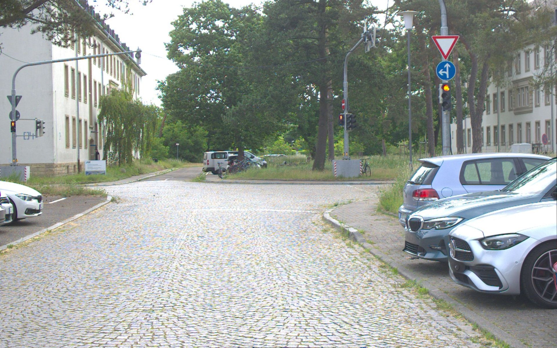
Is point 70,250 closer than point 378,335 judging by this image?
No

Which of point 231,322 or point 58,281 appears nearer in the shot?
point 231,322

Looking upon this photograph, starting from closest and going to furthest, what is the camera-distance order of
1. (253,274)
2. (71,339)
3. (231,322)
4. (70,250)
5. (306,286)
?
(71,339), (231,322), (306,286), (253,274), (70,250)

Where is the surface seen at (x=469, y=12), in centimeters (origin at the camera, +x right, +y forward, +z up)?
(927, 4782, 757)

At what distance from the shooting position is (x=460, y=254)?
10498mm

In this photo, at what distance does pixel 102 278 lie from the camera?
12.4 meters

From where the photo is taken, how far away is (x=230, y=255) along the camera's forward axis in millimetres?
14896

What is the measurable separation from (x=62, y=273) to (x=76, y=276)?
1.53 ft

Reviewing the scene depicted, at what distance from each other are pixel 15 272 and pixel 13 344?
5.41m

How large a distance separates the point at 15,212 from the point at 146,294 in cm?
984

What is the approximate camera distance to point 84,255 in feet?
50.3

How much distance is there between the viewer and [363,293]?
36.0 feet

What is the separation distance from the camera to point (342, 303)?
33.2ft

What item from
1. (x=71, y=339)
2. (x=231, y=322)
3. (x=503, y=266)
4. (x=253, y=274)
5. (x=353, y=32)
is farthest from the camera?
(x=353, y=32)

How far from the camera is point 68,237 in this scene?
19.3 meters

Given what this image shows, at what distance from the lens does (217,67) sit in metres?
69.1

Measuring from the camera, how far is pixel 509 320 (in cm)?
942

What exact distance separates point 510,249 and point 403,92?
147ft

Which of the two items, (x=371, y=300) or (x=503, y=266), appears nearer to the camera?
(x=503, y=266)

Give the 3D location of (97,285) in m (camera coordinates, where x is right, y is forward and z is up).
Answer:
(-2.07, 11.50, -1.33)

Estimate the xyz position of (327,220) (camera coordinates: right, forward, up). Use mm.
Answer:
(1196, 23528, -1180)

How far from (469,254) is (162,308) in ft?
10.3

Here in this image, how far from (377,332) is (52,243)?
10.8m
